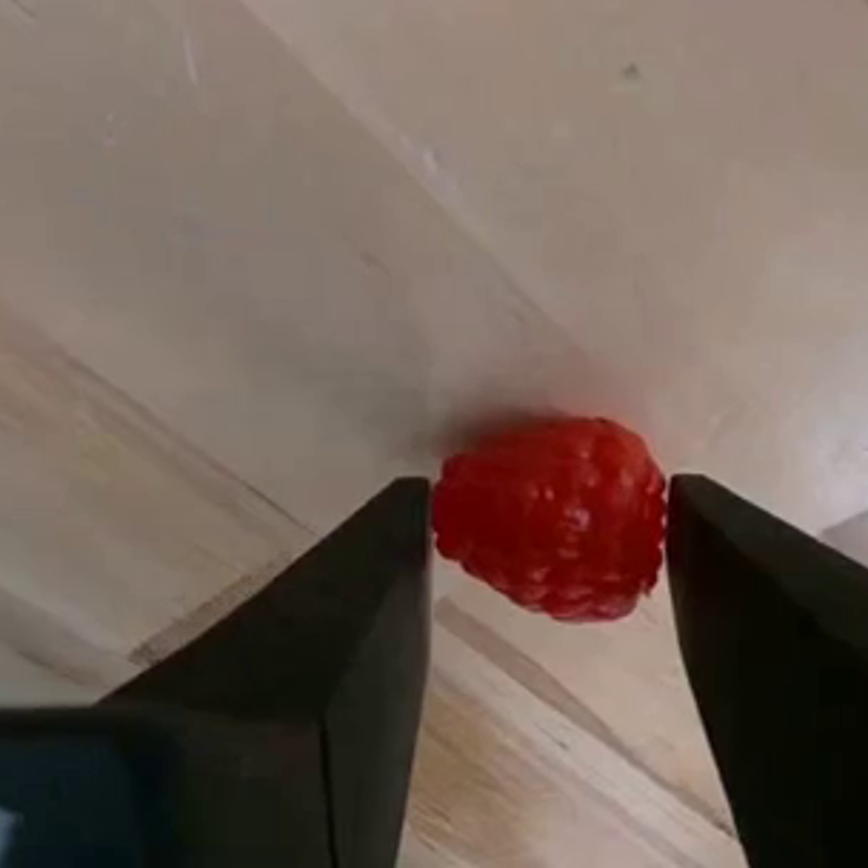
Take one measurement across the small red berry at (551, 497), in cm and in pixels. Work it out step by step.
Real span ≈ 2.3 cm
Edge pixels: (551, 415), (551, 615)
Apparent span = 615 - 415 = 200 px
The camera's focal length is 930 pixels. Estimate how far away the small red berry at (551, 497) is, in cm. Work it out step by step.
Depth = focal length · real span / apparent span = 930 · 2.3 / 200 = 10.7 cm
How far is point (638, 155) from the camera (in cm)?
9.3
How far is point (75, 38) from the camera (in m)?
0.087
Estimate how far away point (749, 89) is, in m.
0.089
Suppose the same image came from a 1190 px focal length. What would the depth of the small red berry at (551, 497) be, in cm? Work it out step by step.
Depth = focal length · real span / apparent span = 1190 · 2.3 / 200 = 13.7 cm
